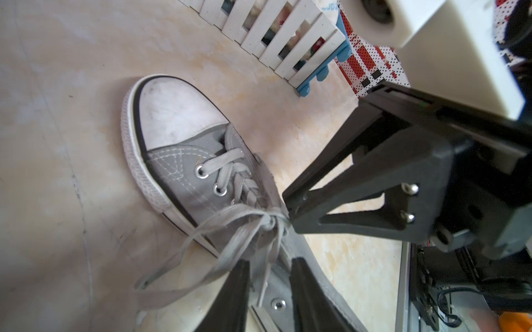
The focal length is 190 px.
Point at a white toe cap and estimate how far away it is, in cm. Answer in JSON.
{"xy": [178, 112], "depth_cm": 12.7}
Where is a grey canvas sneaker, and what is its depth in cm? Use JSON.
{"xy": [204, 181], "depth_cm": 12.3}
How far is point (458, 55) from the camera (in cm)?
7.6
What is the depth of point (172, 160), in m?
0.117
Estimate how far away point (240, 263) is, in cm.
8.7
